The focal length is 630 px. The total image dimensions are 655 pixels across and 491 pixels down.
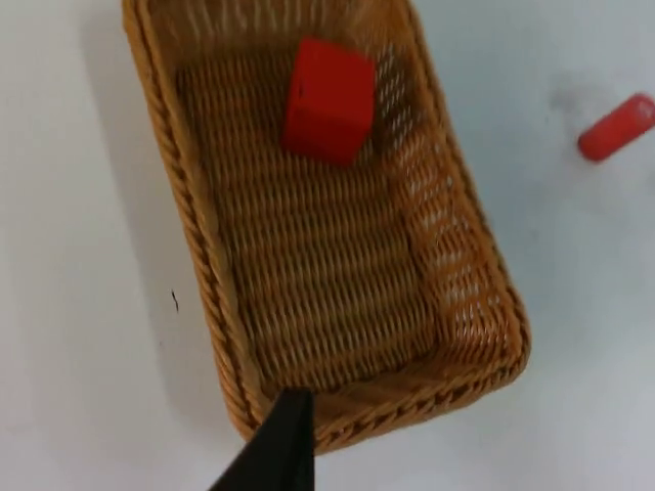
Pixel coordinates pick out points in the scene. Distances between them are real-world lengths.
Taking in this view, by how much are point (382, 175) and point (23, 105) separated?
0.238 meters

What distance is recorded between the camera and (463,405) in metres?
0.359

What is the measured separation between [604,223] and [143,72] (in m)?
0.356

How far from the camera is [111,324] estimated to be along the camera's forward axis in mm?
376

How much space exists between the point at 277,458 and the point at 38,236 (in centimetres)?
31.3

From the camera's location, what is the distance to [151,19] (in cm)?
39.8

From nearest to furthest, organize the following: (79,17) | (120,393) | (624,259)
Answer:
(120,393), (79,17), (624,259)

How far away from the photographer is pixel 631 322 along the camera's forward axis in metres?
0.472

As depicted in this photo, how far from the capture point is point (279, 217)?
0.413m

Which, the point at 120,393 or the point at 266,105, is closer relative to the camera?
the point at 120,393

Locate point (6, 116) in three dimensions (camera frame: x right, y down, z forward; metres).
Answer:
(-0.202, -0.088, 0.394)

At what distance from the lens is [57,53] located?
1.356ft

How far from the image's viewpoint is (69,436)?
354mm

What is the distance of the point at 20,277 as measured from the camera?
37.1cm

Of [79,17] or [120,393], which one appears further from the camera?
[79,17]

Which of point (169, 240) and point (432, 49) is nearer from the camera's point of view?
point (169, 240)

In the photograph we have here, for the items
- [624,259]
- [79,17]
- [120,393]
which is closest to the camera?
[120,393]

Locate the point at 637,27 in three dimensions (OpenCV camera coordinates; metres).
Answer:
(0.273, -0.206, 0.566)

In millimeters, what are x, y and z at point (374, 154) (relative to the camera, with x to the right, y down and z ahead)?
(30, -73, 450)

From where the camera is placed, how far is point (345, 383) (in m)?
0.394

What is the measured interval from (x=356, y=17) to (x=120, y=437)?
316 mm

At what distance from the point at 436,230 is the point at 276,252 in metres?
0.106

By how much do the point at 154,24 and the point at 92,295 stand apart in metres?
0.175
